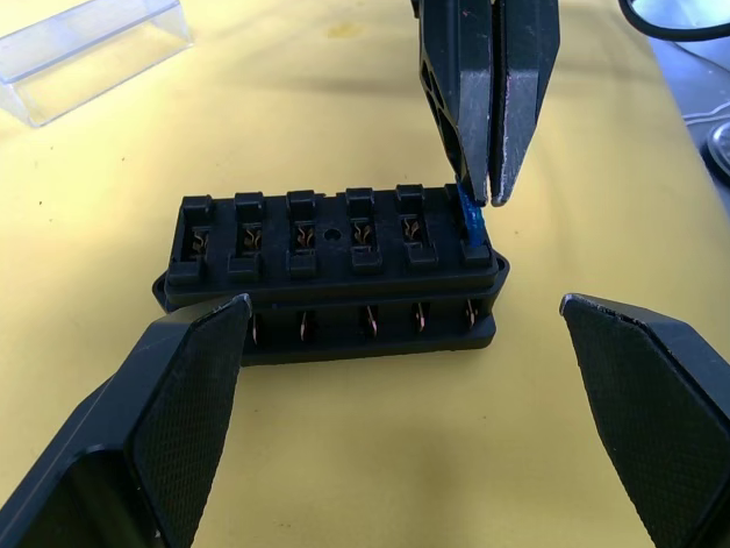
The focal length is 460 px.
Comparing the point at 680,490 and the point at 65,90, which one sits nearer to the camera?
the point at 680,490

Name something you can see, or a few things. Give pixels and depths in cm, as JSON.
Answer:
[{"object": "blue fuse", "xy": [470, 213], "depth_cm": 12.7}]

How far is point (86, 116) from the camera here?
210 mm

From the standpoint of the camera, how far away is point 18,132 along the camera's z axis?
0.669 ft

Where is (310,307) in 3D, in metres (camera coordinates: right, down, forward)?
(-0.015, 0.009, 0.126)

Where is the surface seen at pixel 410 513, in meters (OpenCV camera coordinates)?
(0.011, 0.060, 0.114)

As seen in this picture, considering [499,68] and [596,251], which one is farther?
[596,251]

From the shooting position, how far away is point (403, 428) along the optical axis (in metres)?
0.128

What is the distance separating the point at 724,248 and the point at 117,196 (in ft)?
0.769

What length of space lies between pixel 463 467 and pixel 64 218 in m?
0.167

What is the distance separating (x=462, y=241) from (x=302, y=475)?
76 millimetres

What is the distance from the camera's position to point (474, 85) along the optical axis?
10.5 cm

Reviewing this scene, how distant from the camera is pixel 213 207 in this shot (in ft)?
0.452

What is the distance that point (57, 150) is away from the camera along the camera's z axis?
196mm

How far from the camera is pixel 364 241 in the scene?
13.6 centimetres

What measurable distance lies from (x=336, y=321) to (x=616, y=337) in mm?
75

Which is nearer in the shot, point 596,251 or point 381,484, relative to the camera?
point 381,484

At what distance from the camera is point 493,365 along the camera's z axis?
0.141 meters
